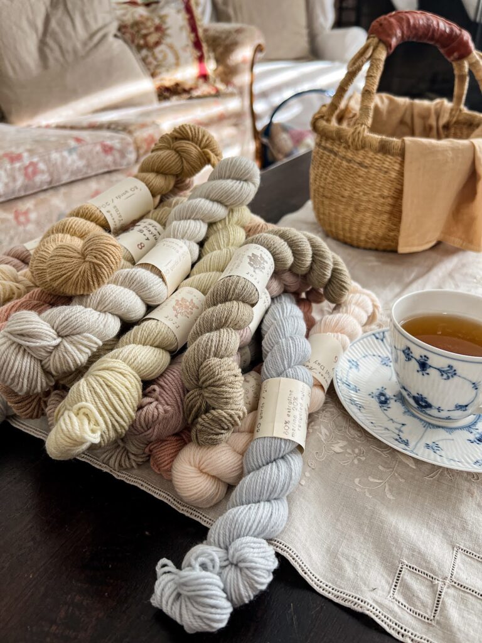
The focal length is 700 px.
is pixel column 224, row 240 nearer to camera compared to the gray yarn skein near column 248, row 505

no

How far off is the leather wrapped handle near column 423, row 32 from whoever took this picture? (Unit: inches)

The leather wrapped handle near column 423, row 32 is at a depth of 35 in.

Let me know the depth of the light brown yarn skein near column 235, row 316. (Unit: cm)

The light brown yarn skein near column 235, row 316 is at a depth of 59 cm.

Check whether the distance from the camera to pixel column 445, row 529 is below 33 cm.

no

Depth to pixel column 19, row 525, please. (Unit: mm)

Relative to the camera, pixel column 19, row 525 sits at a depth of 545 mm.

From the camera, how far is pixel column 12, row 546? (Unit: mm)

Pixel column 12, row 546 sits 530 mm from the camera.

